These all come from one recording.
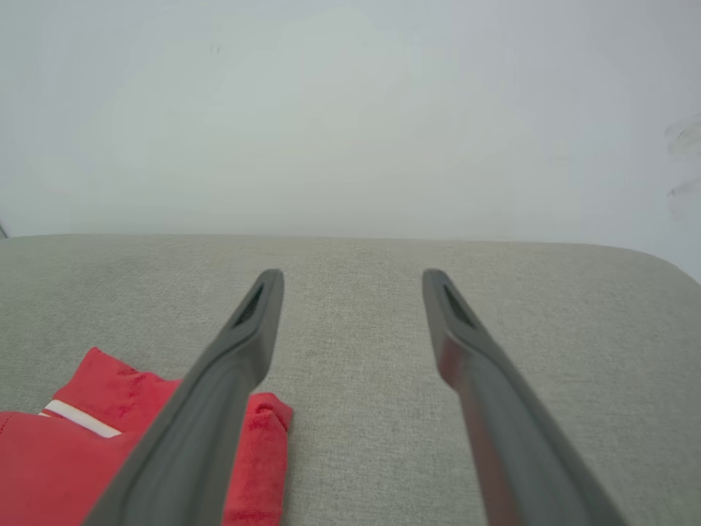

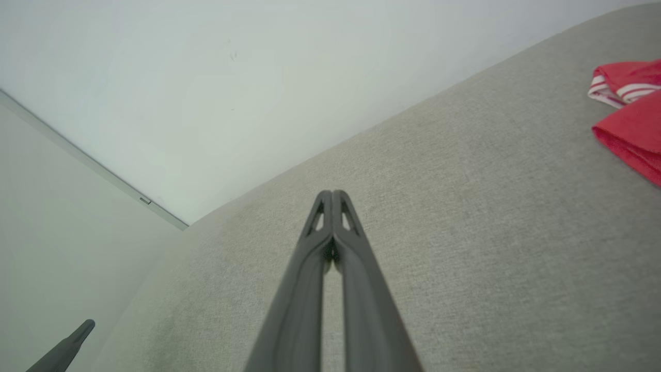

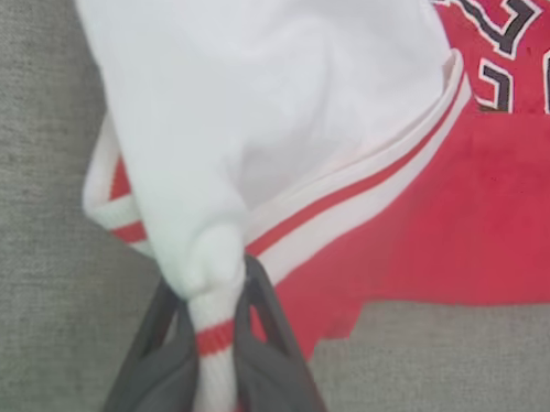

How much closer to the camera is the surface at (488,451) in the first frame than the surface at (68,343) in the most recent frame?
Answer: 3 inches
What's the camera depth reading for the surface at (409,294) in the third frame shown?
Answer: 8 inches
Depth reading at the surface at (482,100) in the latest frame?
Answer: 9 inches
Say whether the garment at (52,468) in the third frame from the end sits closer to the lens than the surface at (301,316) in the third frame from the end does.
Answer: yes
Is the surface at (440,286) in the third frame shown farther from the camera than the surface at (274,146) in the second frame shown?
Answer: no
